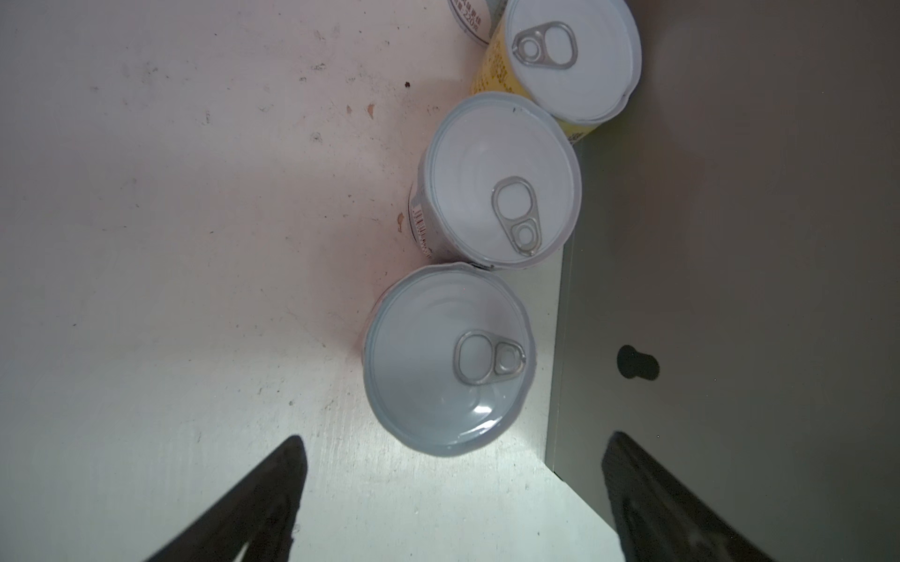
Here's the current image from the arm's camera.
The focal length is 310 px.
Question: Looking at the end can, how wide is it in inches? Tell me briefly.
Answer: The width across the end can works out to 2.9 inches.

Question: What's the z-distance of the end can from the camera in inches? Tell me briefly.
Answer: The camera is separated from the end can by 5.2 inches.

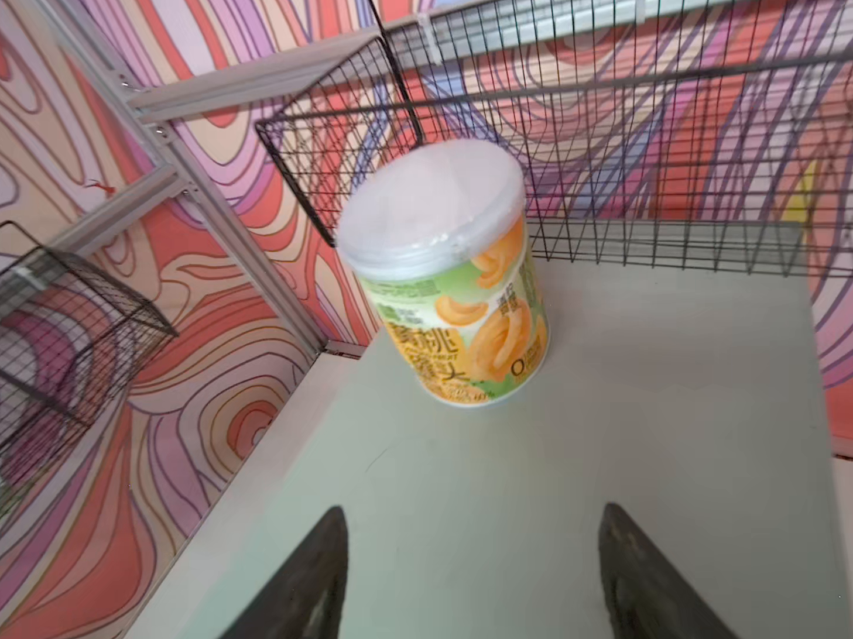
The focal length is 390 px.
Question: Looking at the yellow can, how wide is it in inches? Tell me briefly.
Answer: The width across the yellow can works out to 2.6 inches.

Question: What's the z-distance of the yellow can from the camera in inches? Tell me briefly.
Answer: The camera is separated from the yellow can by 5.7 inches.

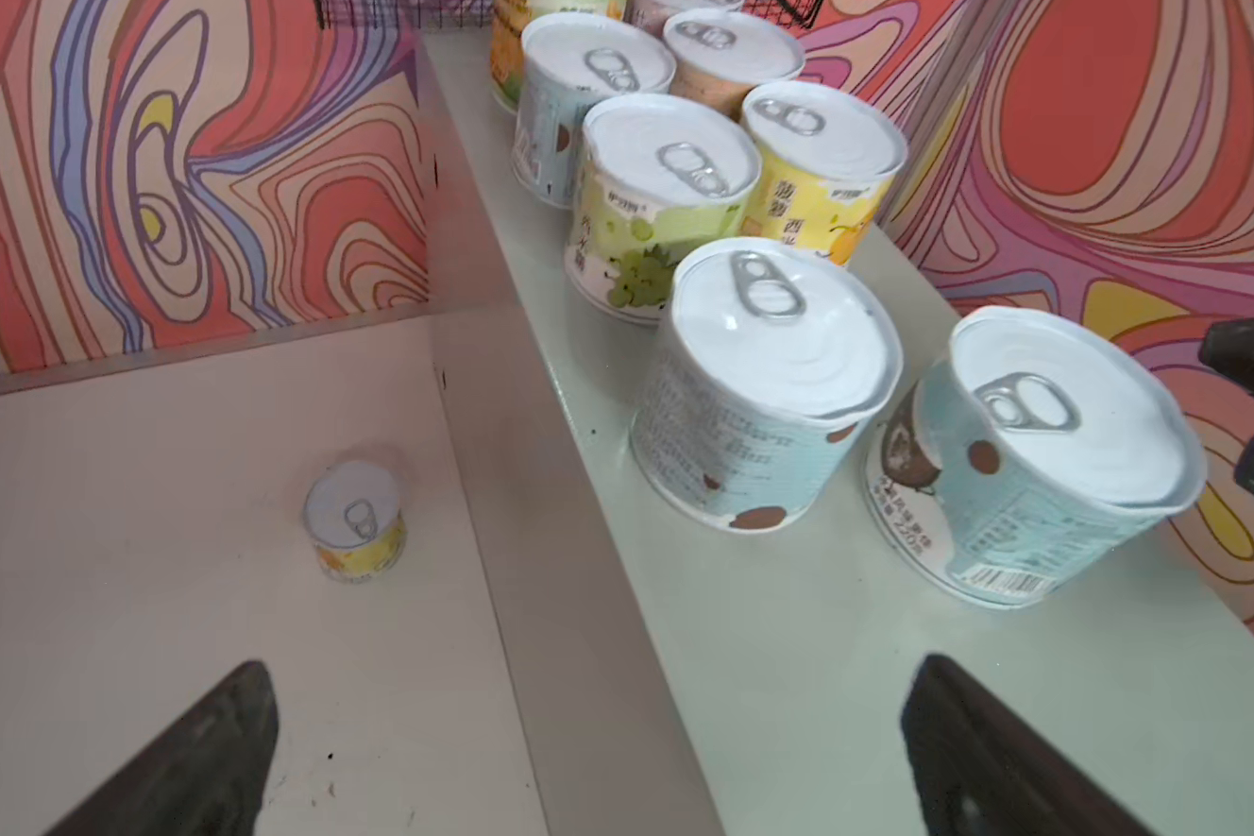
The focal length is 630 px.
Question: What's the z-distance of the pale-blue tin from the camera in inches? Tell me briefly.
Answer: The camera is separated from the pale-blue tin by 7.1 inches.

